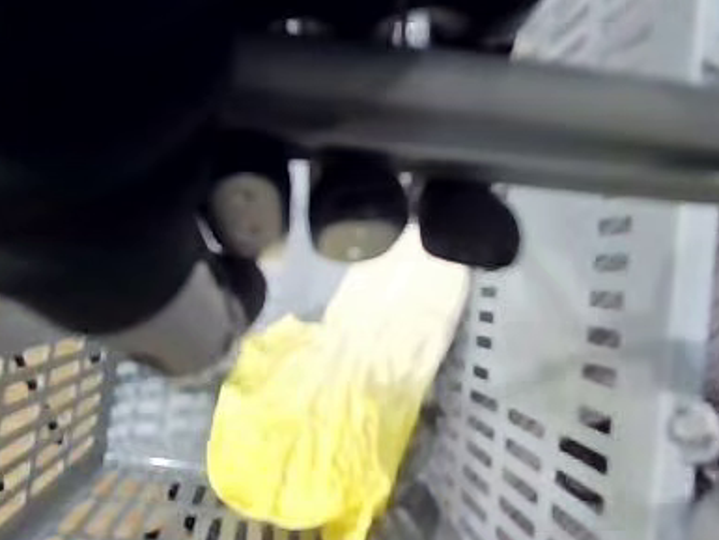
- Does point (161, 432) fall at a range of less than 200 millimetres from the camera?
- No.
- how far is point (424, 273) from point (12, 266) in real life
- Approximately 27.1 centimetres.
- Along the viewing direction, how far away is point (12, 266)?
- Approximately 6.0 centimetres.
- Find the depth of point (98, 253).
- Approximately 6.3 centimetres.
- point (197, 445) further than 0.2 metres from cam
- Yes.
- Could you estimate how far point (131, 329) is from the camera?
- Approximately 8.1 centimetres.
